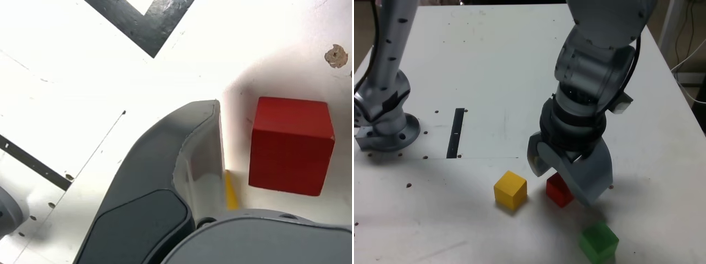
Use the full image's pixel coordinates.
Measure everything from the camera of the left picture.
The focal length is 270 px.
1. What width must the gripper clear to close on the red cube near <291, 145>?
4.0 centimetres.
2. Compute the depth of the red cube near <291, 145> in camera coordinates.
13.6 centimetres.
